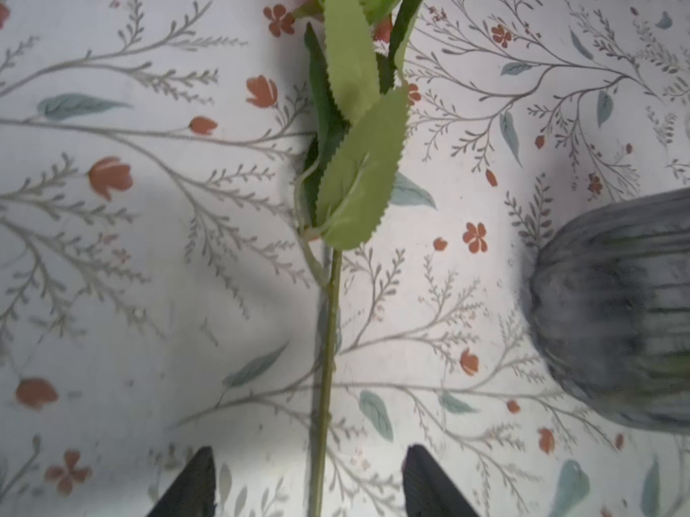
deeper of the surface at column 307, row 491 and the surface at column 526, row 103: The surface at column 526, row 103.
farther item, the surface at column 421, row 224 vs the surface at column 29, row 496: The surface at column 421, row 224.
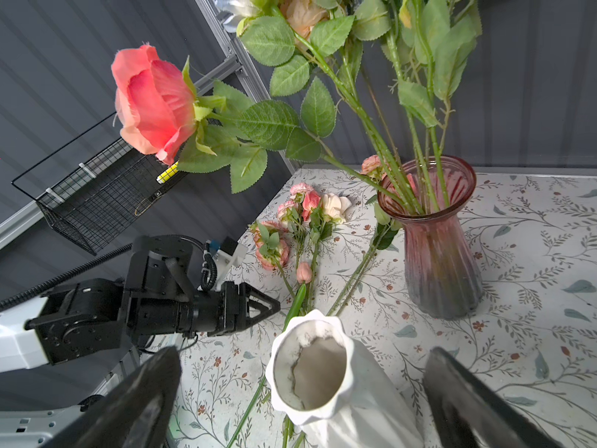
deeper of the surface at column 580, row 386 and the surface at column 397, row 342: The surface at column 397, row 342.
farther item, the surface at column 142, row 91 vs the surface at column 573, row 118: The surface at column 573, row 118.
